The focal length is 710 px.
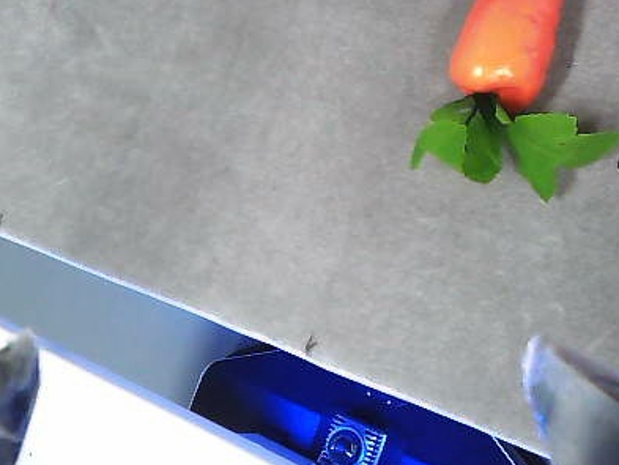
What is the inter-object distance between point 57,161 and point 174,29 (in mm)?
106

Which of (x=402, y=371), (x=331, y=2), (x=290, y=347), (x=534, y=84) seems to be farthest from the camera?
(x=331, y=2)

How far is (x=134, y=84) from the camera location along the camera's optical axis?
1.354ft

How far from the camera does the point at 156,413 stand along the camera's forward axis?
36.6cm

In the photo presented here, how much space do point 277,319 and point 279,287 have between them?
0.02 metres

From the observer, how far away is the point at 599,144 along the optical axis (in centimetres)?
29.3

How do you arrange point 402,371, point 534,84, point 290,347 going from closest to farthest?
point 534,84
point 402,371
point 290,347

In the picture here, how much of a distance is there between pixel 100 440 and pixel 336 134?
0.20 metres

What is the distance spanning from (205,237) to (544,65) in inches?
7.38

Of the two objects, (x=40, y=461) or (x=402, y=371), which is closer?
(x=402, y=371)

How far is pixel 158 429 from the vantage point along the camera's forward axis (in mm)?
363

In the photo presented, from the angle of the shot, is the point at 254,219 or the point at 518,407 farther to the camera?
the point at 254,219

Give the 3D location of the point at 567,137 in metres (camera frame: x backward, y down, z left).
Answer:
(-0.287, -0.038, -0.103)

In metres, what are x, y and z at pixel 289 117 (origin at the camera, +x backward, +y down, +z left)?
(-0.373, -0.061, 0.011)

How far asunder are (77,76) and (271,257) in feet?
0.58

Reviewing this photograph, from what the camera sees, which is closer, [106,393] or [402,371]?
[402,371]

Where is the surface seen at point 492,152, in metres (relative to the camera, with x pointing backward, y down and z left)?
(-0.305, -0.034, -0.078)

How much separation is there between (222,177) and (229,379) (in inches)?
31.74

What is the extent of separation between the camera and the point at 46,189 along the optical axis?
0.42 m

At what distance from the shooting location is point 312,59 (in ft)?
1.23

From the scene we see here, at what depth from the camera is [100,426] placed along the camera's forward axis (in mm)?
376

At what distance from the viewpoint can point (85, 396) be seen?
1.258ft

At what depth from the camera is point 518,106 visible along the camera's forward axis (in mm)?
313
